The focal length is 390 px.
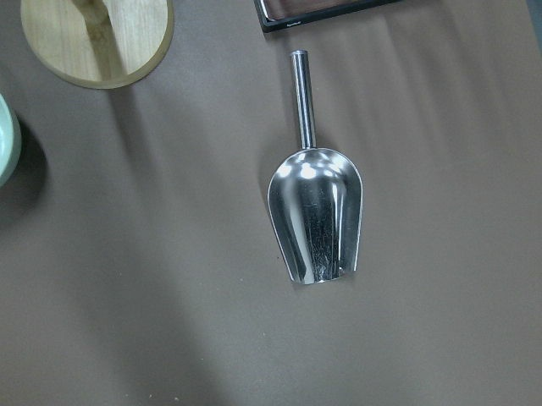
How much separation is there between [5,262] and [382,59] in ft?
1.489

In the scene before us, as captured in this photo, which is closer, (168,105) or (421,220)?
(168,105)

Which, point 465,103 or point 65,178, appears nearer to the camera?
point 65,178

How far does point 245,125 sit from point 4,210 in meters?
0.259

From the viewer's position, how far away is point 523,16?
0.461m

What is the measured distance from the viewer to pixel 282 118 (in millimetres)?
428

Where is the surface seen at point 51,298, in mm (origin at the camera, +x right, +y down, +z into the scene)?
(-225, 98, 398)

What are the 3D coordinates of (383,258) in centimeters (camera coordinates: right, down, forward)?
(12.5, 6.4, 43.9)

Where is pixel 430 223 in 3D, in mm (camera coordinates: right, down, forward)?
(180, 25, 445)

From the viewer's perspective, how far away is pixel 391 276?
1.442ft

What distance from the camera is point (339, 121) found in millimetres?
435

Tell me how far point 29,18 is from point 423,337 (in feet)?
1.762

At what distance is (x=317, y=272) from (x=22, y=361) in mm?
314

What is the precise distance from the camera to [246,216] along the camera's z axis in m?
0.422

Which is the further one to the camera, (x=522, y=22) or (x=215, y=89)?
(x=522, y=22)

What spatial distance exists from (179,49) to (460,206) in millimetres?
357

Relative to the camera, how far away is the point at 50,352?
0.398 metres

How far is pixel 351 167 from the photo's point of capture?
0.389 m

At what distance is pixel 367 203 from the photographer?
0.437 meters

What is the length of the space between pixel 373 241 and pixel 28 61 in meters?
0.410

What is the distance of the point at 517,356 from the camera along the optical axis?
456mm
